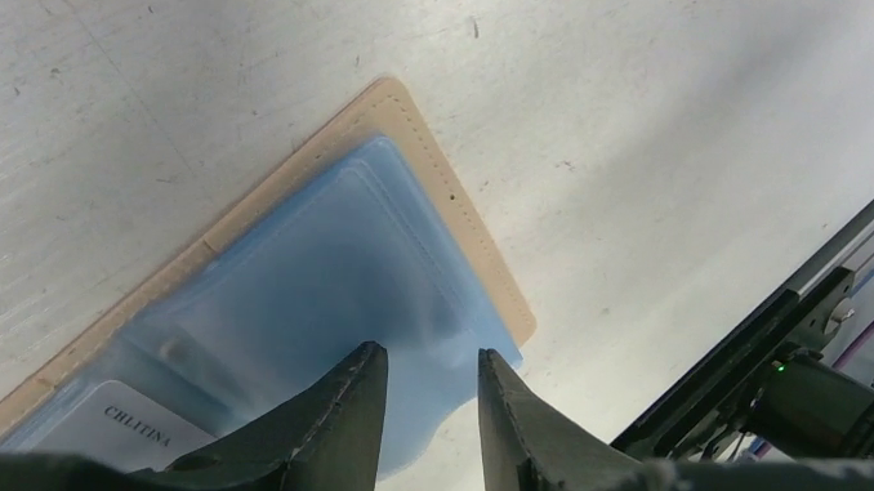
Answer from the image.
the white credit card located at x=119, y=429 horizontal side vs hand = left
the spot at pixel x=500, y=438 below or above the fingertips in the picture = below
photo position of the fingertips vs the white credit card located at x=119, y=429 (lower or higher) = higher
